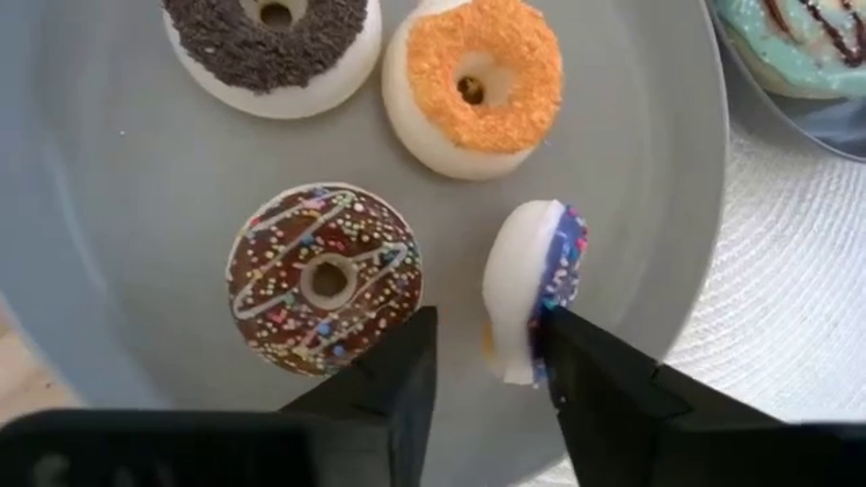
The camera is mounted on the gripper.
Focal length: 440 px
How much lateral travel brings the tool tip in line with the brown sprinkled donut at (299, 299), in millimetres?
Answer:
left by 42
